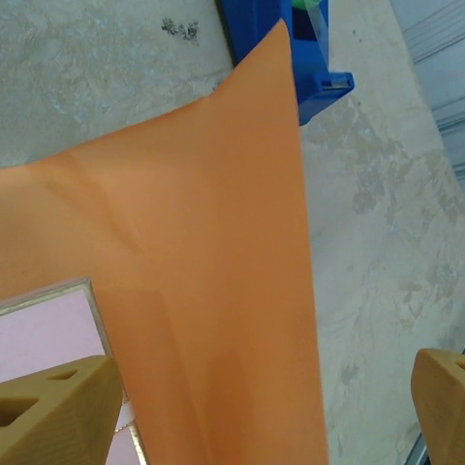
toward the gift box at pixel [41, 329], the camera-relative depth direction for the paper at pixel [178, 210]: closer
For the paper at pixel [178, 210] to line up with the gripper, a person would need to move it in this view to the right.
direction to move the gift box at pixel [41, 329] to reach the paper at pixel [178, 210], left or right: right
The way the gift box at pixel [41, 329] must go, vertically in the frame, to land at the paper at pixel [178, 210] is up.
